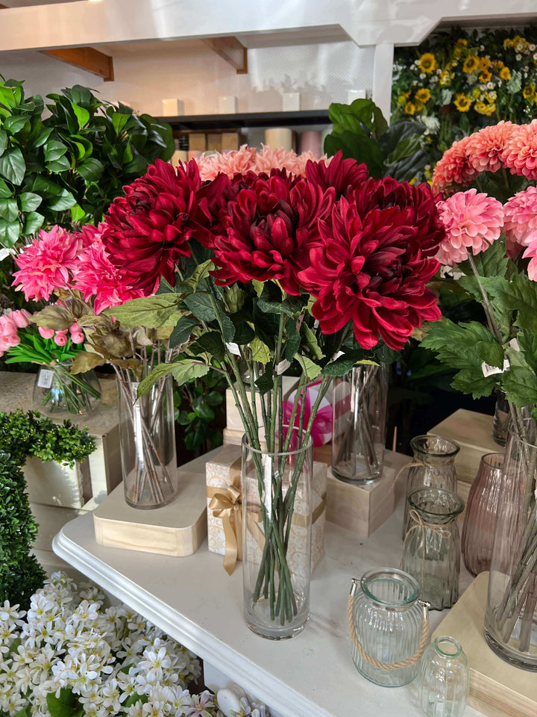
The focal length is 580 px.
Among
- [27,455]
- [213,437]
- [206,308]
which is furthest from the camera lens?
[213,437]

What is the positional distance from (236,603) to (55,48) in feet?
7.85

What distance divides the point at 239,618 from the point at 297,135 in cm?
252

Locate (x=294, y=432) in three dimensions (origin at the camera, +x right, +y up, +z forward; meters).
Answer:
(0.03, -0.09, 0.75)

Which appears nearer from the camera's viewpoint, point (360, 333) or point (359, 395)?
point (360, 333)

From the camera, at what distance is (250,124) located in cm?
287

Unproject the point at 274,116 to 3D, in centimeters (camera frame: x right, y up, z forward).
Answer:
(3, 115, 278)

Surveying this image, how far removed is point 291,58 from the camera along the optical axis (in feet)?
9.21

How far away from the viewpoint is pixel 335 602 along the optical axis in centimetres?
77

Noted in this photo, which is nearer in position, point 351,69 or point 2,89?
point 2,89

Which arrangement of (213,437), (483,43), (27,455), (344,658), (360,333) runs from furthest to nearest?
1. (483,43)
2. (213,437)
3. (27,455)
4. (344,658)
5. (360,333)

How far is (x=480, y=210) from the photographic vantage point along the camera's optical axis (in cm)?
53

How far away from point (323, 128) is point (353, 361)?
2.48 meters

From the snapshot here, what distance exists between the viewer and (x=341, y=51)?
2734 mm

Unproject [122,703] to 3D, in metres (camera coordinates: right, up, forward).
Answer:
(-0.22, -0.52, 0.89)

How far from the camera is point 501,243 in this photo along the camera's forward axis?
0.61 metres

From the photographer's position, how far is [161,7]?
6.96 ft

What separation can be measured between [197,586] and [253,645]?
0.45 ft

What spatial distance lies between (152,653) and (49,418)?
472 millimetres

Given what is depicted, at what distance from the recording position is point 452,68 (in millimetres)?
2559

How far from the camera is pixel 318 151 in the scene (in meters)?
2.68

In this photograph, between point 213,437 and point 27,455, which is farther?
point 213,437

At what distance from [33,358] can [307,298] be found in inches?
29.1
